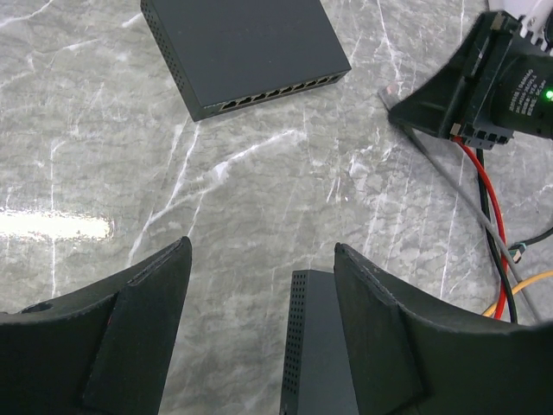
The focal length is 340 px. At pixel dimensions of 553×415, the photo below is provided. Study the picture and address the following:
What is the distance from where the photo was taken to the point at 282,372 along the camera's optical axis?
0.252 metres

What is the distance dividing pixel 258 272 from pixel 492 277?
293 millimetres

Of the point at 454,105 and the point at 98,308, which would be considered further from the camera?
the point at 454,105

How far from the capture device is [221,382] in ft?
0.761

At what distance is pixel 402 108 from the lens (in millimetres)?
338

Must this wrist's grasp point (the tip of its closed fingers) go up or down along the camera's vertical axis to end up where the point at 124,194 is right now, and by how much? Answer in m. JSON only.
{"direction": "up", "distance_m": 0.028}

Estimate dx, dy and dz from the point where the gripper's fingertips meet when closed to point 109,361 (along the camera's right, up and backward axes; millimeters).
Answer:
(-33, -18, 71)

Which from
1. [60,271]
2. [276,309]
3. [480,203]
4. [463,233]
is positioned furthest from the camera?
[480,203]

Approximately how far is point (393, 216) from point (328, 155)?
0.091 m

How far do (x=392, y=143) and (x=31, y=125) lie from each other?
0.314 m

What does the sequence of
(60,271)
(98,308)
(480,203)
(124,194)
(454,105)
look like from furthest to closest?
(480,203), (454,105), (124,194), (60,271), (98,308)

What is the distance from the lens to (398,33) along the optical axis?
1.315 ft

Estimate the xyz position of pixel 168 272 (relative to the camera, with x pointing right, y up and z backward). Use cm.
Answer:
(-3.8, -2.2, -11.8)

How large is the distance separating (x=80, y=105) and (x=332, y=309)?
22.9cm

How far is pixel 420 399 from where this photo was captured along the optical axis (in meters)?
0.067

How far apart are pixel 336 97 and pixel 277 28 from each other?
0.087 meters

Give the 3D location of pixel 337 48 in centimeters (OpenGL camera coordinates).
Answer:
(5.8, 14.9, -31.2)

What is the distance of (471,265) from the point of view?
374mm

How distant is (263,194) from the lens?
276 millimetres

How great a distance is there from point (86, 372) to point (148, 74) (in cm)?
23.5

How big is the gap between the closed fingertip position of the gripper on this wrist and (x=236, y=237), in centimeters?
11.1

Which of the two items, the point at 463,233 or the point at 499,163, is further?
the point at 499,163

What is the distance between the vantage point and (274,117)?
29.6 centimetres

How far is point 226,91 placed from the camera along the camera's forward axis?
252 mm

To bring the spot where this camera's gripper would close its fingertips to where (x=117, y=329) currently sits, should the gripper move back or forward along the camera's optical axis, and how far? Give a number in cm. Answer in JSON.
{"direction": "back", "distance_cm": 6.7}

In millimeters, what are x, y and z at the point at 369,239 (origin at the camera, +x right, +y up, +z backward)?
(88, -27, -316)
